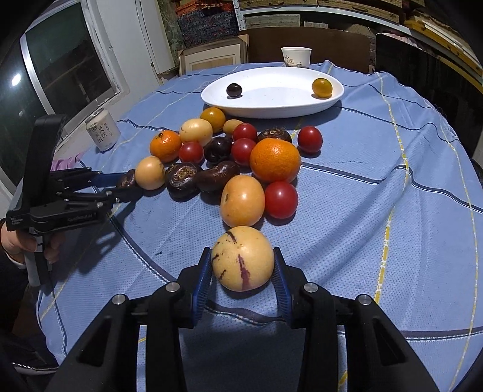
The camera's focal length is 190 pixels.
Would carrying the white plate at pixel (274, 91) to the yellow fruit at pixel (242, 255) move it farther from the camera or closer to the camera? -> Closer.
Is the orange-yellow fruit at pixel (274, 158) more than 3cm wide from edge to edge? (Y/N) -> Y.
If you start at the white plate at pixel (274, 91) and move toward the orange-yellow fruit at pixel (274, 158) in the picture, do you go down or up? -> Down.
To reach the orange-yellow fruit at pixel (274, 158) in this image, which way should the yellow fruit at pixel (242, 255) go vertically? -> Up.
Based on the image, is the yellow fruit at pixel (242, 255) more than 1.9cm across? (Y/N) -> Y.
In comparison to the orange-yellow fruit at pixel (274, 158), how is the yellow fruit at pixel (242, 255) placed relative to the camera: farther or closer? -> Closer.
